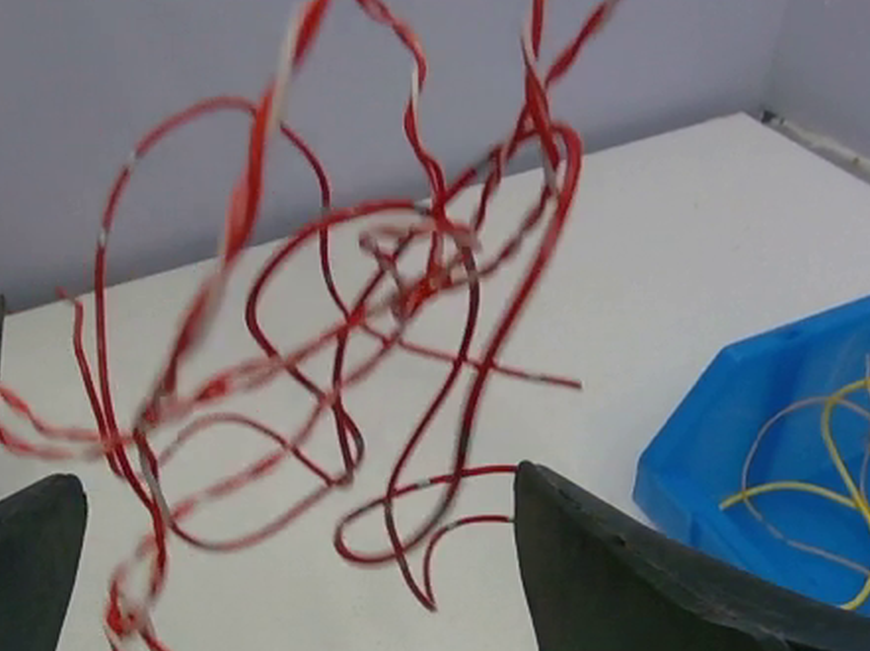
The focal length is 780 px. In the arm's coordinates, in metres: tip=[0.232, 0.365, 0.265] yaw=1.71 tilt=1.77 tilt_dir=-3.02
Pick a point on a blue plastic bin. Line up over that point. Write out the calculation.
Blue plastic bin: at (813, 356)
Going straight down, the gripper lands: below the picture
Gap right in the picture ≈ 0.214 m
Gap up in the picture ≈ 0.180 m
Picture right, in the arm's axes = (cos(yaw), sin(yaw)) = (cos(1.71), sin(1.71)) = (-0.139, 0.990)
Picture up, in the arm's axes = (-sin(yaw), cos(yaw)) = (-0.990, -0.139)
Move = gap right × picture right + gap up × picture up = 0.214 × (-0.139, 0.990) + 0.180 × (-0.990, -0.139) = (-0.208, 0.187) m
Goal = tip + move = (0.232, 0.365) + (-0.208, 0.187) = (0.024, 0.552) m
Distance to move = √((-0.208)² + 0.187²) = 0.280 m
Already lined up (within 0.02 m)? 0.280 ≥ 0.02, so no
